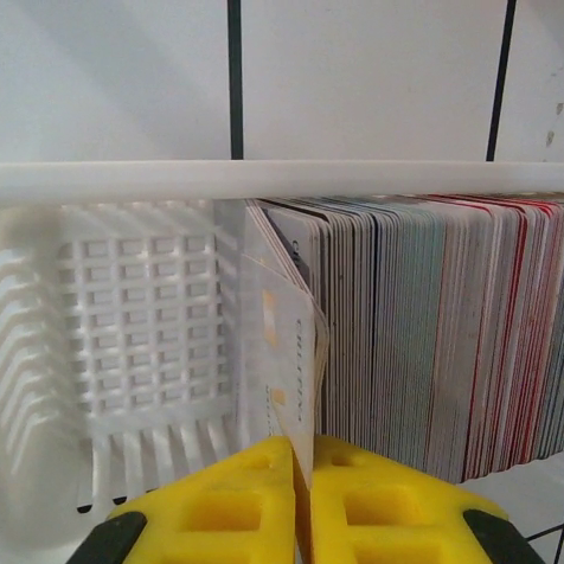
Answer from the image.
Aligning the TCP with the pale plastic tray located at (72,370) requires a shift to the left.
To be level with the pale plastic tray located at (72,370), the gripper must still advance 49 millimetres.
